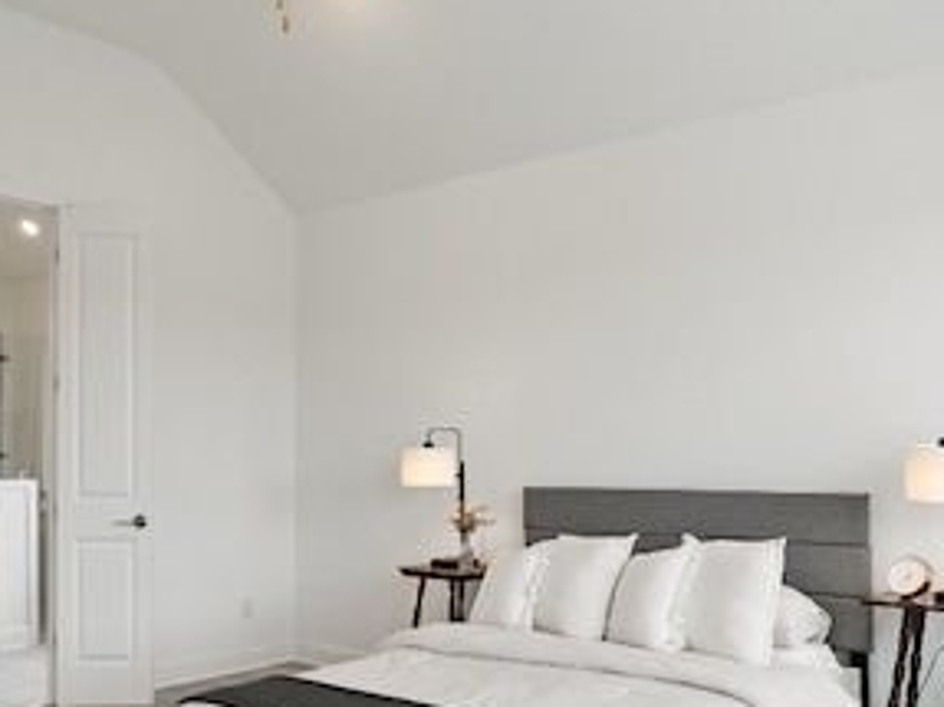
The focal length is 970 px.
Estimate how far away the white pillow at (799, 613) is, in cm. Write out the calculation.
Edges: (787, 585), (787, 650)
True span ≈ 26.2 cm
Span in pixels = 650 - 585 = 65 px
Depth = focal length × true span / span in pixels = 970 × 26.2 / 65 = 391.0 cm
